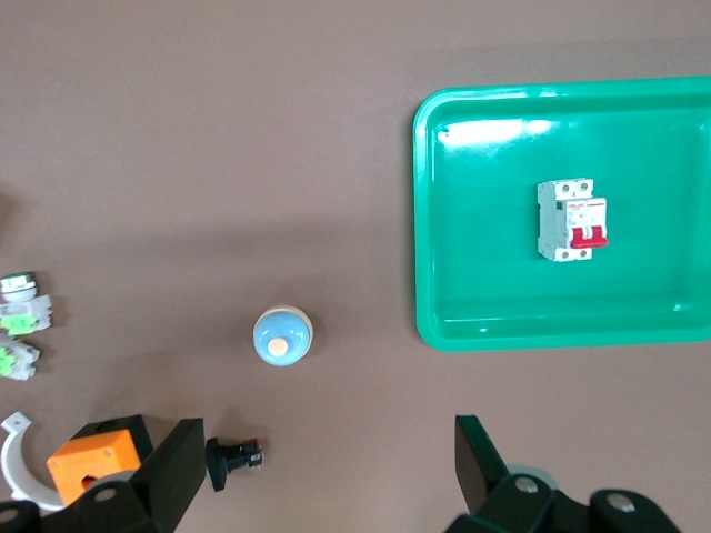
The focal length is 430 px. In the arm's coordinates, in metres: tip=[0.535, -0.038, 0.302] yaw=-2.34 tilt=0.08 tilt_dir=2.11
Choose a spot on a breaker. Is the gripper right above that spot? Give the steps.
Breaker: at (573, 230)
Going straight down, the gripper lands at: (351, 267)
Error right in the picture ≈ 0.205 m
Error up in the picture ≈ 0.047 m
Picture right, in the arm's axes = (cos(yaw), sin(yaw)) = (cos(-2.34), sin(-2.34)) = (-0.696, -0.718)
Picture up, in the arm's axes = (-sin(yaw), cos(yaw)) = (0.718, -0.696)
Move = error right * picture right + error up * picture up = 0.205 * (-0.696, -0.718) + 0.047 * (0.718, -0.696) = (-0.109, -0.180) m
Target = tip + move = (0.535, -0.038) + (-0.109, -0.180) = (0.426, -0.218) m
Distance to move = sqrt((-0.109)^2 + (-0.180)^2) = 0.210 m
Lined up (within 0.02 m)? 0.210 >= 0.02, so no
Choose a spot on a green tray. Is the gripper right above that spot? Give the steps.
Green tray: at (487, 143)
Going straight down, the gripper lands at: (351, 267)
Error right in the picture ≈ 0.141 m
Error up in the picture ≈ 0.129 m
Picture right, in the arm's axes = (cos(yaw), sin(yaw)) = (cos(-2.34), sin(-2.34)) = (-0.696, -0.718)
Picture up, in the arm's axes = (-sin(yaw), cos(yaw)) = (0.718, -0.696)
Move = error right * picture right + error up * picture up = 0.141 * (-0.696, -0.718) + 0.129 * (0.718, -0.696) = (-0.006, -0.191) m
Target = tip + move = (0.535, -0.038) + (-0.006, -0.191) = (0.529, -0.229) m
Distance to move = sqrt((-0.006)^2 + (-0.191)^2) = 0.191 m
Lined up (within 0.02 m)? 0.191 >= 0.02, so no
